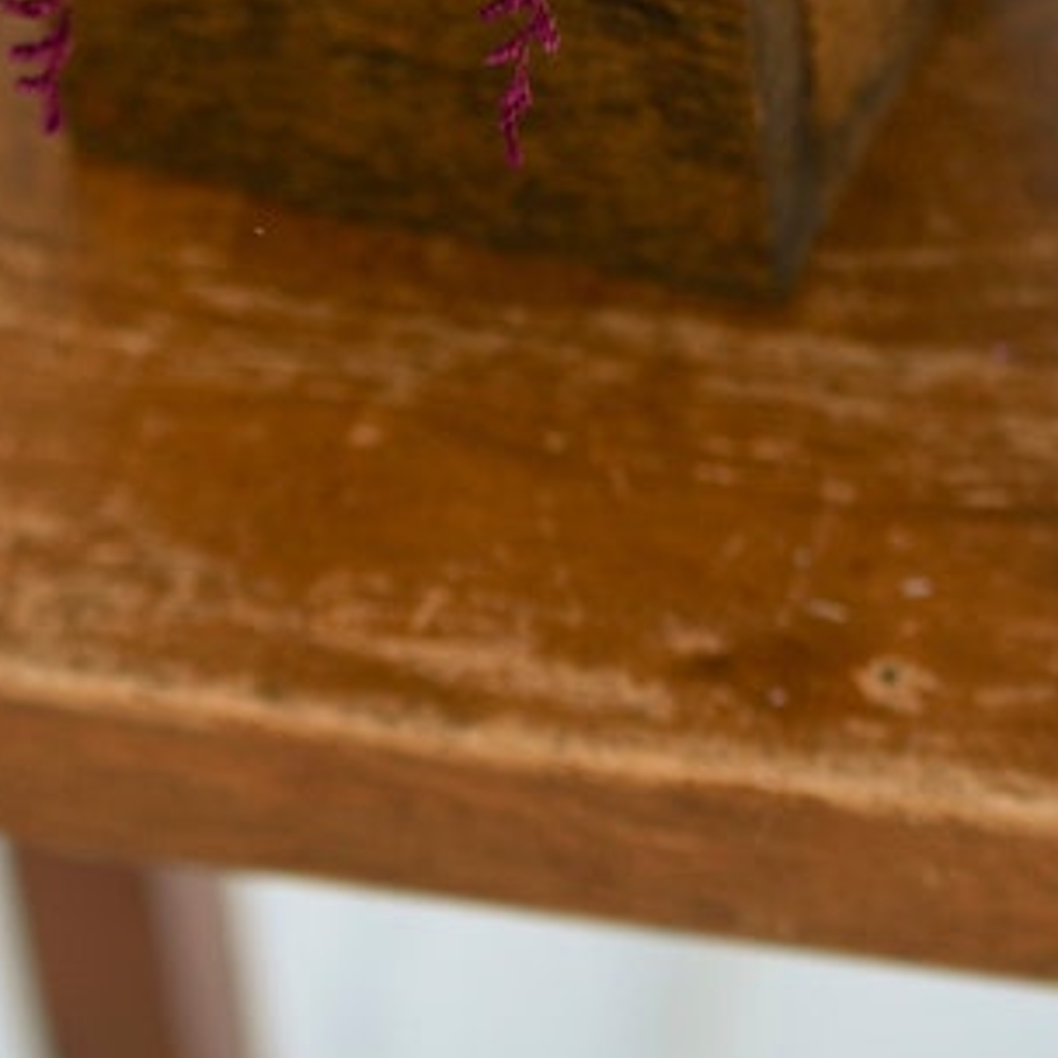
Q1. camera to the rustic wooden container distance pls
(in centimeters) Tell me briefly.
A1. About 103.9 centimeters from the camera.

